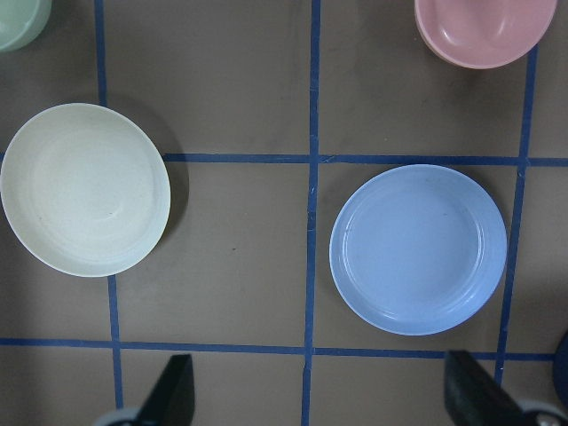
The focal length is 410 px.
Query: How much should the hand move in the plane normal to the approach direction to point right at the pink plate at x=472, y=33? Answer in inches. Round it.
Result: right by 7 inches, then up by 9 inches
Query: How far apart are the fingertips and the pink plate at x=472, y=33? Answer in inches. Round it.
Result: 17 inches
